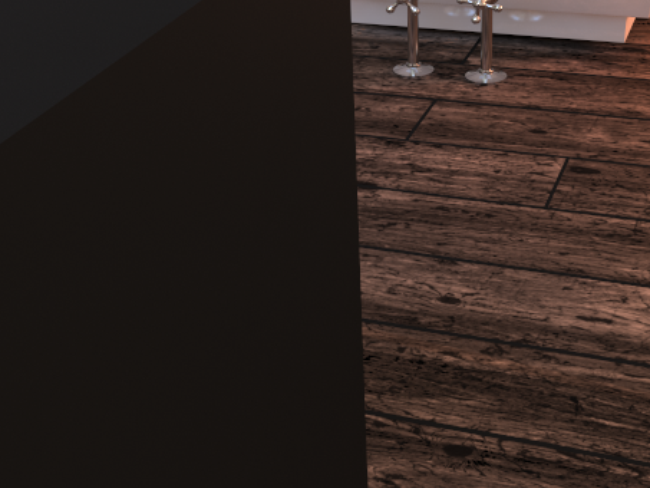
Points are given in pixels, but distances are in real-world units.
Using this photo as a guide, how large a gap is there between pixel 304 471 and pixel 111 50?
45cm

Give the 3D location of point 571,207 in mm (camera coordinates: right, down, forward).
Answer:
(410, -62, 2124)

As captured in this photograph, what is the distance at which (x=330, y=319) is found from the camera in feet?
3.11

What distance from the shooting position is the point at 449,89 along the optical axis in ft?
8.55

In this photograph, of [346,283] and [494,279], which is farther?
[494,279]

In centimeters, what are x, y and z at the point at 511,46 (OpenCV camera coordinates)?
(41, -44, 282)

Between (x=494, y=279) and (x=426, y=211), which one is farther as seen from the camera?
(x=426, y=211)

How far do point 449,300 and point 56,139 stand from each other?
139 cm

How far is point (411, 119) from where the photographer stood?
247 cm

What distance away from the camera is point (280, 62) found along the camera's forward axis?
0.77 meters

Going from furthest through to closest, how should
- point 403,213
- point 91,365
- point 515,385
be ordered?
1. point 403,213
2. point 515,385
3. point 91,365

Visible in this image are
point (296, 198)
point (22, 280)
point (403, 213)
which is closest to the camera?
point (22, 280)

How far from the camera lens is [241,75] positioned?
714 millimetres

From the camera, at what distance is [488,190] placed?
219cm

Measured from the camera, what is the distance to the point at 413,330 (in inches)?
71.3

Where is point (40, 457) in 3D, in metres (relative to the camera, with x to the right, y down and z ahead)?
(-0.13, 0.09, 0.57)

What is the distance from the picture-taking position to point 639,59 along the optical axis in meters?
2.72

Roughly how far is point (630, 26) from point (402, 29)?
1.69ft

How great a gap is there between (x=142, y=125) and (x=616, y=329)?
1.30 m

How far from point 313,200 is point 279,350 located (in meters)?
0.10

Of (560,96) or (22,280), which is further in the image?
(560,96)

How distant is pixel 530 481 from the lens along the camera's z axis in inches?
60.0

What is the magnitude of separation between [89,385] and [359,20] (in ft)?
7.88
